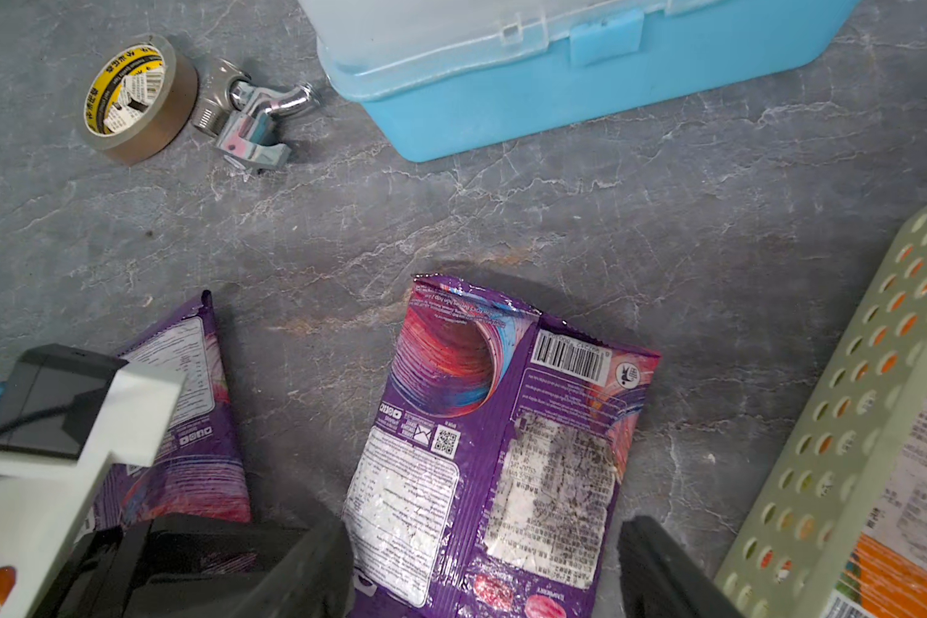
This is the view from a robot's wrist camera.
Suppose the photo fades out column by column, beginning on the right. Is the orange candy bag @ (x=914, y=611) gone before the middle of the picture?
yes
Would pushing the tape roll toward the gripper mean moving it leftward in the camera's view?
no
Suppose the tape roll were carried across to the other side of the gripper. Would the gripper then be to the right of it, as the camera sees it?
no
